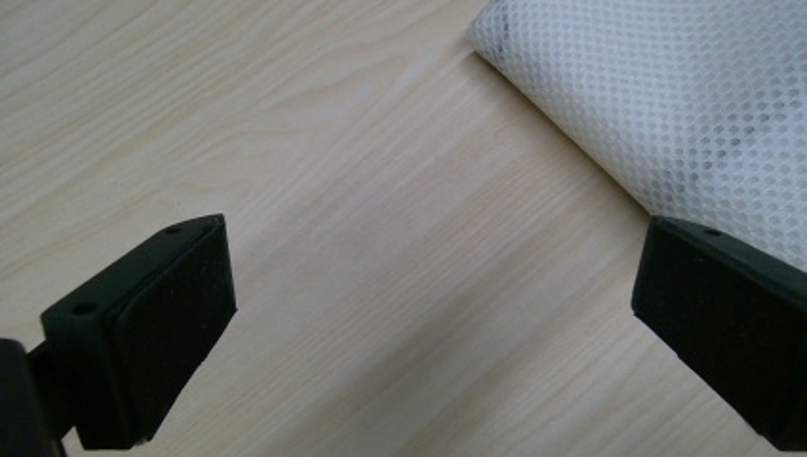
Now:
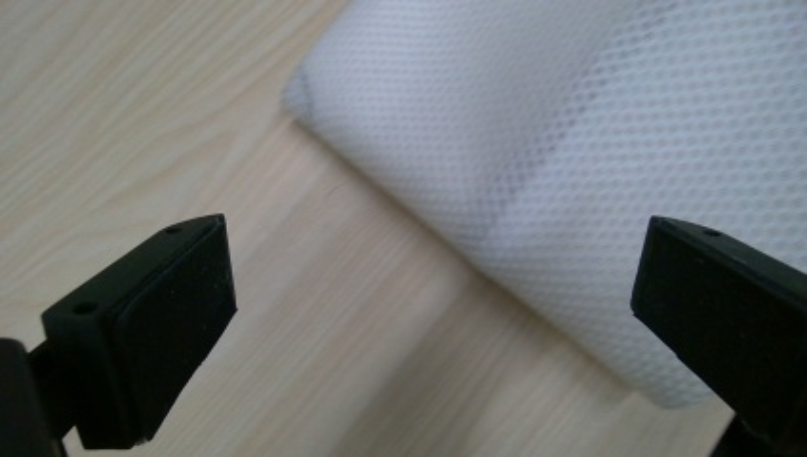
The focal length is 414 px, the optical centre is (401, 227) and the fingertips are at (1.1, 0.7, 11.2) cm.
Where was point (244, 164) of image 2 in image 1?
[416, 89]
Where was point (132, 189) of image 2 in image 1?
[302, 97]
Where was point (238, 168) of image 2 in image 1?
[410, 92]
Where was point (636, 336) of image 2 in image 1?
out of view
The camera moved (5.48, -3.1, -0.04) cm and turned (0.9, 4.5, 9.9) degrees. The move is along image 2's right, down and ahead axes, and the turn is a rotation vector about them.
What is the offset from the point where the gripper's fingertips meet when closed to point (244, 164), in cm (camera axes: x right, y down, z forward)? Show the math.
In image 1: (416, 89)
Lens distortion: small
Without the rotation = (416, 89) rotated by (-0.9, -4.5, -9.9) degrees = (360, 98)
Shift in x = 360 - 244 = 116 px
Pixels from centre = 360 - 401 = -41 px
Depth = (focal length × move right - pixels from centre × move ahead) / shift = (414 × 5.48 - (-41) × (-0.04)) / 116 = (2268.72 - 1.64) / 116 = 2267.08 / 116 = 19.5 cm
Right of the camera = (x - centre x) × depth / focal length = (244 - 401) × 19.5 / 414 = -7.4 cm
Down from the camera = (y - centre y) × depth / focal length = (164 - 227) × 19.5 / 414 = -3.0 cm
Offset = (right, down, depth) - fingertips = (-7.4, -3.0, 19.5) - (1.1, 0.7, 11.2) = (-8.5, -3.7, 8.3) cm
Between the fingers? no
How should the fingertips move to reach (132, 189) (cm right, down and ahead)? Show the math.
In image 1: (302, 97)
Lens distortion: small
Without the rotation = (302, 97) rotated by (-0.9, -4.5, -9.9) degrees = (247, 123)
Shift in x = 247 - 132 = 115 px
Pixels from centre = 247 - 401 = -154 px
Depth = (focal length × move right - pixels from centre × move ahead) / shift = (414 × 5.48 - (-154) × (-0.04)) / 115 = (2268.72 - 6.16) / 115 = 2262.56 / 115 = 19.7 cm
Right of the camera ≈ -13.0 cm
Down from the camera ≈ -1.8 cm
Offset = (right, down, depth) - fingertips = (-13.0, -1.8, 19.7) - (1.1, 0.7, 11.2) = (-14.1, -2.5, 8.5) cm
Between the fingers? no
